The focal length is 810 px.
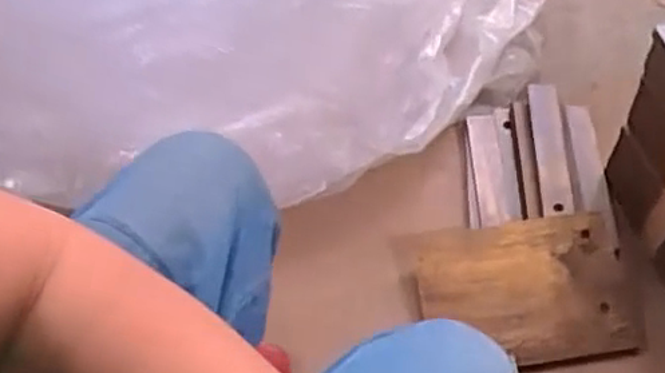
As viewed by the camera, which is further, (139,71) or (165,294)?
(139,71)

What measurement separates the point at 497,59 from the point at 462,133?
16.8cm

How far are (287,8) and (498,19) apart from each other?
1.756 feet

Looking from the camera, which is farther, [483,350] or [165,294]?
[483,350]

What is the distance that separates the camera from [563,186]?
41.86 inches

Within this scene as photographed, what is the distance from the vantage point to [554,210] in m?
1.046

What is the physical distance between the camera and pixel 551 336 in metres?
0.964

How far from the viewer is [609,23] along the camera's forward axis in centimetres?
156.2

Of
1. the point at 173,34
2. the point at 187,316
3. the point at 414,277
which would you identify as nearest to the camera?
the point at 187,316

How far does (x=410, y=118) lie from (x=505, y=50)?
0.763ft

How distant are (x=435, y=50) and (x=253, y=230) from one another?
0.655 meters

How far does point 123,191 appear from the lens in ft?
1.977

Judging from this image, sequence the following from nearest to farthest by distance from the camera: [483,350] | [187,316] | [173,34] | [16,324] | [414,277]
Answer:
[16,324], [187,316], [483,350], [173,34], [414,277]

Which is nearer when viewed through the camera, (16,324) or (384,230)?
(16,324)

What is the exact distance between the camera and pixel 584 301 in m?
0.972

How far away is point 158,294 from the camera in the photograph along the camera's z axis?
1.177ft

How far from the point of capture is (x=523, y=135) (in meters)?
1.134

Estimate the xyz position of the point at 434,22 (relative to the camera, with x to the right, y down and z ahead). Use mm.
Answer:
(149, -242, 1181)

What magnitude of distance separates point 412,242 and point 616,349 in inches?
11.00

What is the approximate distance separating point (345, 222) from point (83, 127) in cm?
34.2

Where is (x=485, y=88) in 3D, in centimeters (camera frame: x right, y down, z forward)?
(23.3, -14.9, 122.3)

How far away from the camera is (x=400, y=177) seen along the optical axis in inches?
42.60

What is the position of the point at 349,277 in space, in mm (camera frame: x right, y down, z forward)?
(22, 115, 1026)
